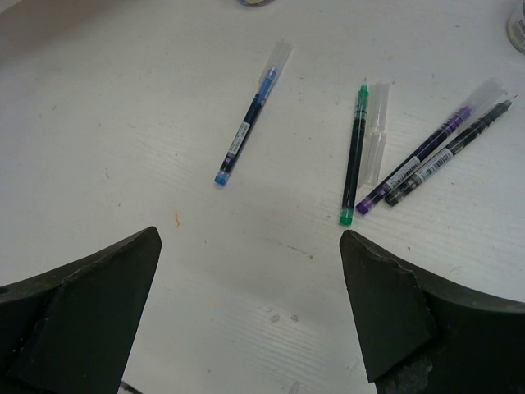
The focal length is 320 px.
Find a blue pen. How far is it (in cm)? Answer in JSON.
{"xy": [283, 48], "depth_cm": 29.2}
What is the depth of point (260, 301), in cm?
25.5
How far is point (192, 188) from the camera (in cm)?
28.9
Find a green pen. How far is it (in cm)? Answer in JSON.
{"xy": [359, 121], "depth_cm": 25.6}
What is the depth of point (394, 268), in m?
0.098
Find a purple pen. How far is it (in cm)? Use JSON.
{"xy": [487, 93], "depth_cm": 24.2}
